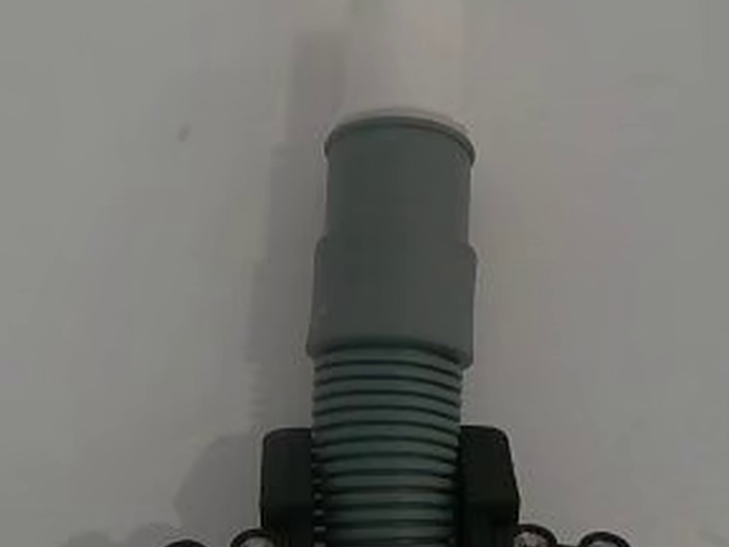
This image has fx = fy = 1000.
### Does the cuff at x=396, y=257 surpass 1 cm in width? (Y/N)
Y

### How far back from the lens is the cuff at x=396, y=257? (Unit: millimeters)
155 mm

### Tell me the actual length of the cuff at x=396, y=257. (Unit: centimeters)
3.4 cm

